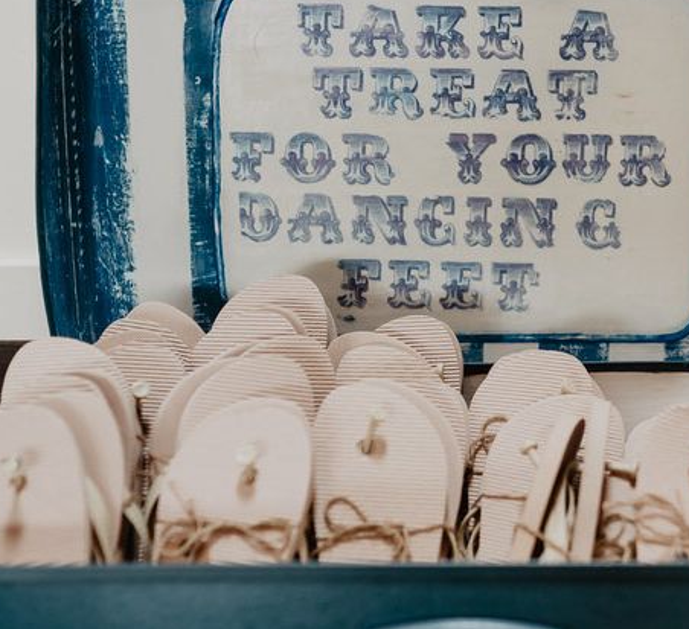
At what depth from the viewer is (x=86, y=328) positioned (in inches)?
45.0

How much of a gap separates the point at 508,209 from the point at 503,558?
1.29 ft

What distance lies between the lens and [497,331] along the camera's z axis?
1.13 meters

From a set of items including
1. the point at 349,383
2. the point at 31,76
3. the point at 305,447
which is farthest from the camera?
the point at 31,76

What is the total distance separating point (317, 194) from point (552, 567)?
1.85 feet

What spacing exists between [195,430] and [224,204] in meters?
0.37

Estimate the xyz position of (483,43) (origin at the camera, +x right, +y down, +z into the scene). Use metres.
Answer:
(0.13, -0.26, 1.07)

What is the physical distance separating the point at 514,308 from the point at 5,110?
0.56 metres

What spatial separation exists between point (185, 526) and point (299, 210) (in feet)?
1.41

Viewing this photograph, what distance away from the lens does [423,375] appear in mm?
969

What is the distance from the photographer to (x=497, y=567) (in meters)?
0.64

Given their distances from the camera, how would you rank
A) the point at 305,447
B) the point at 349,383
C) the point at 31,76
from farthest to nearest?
the point at 31,76
the point at 349,383
the point at 305,447

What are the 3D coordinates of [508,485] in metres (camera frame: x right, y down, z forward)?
(0.13, 0.13, 0.87)

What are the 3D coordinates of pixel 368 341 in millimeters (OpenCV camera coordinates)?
(22, 26, 1045)

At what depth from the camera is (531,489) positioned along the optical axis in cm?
77

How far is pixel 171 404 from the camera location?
908mm

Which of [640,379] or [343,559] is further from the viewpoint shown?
[640,379]

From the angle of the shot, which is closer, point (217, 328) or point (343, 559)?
point (343, 559)

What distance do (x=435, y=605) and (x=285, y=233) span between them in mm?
549

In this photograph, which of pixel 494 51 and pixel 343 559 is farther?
pixel 494 51

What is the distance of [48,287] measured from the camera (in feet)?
3.65

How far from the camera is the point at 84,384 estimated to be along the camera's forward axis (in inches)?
34.4

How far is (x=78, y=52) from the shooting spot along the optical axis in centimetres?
111
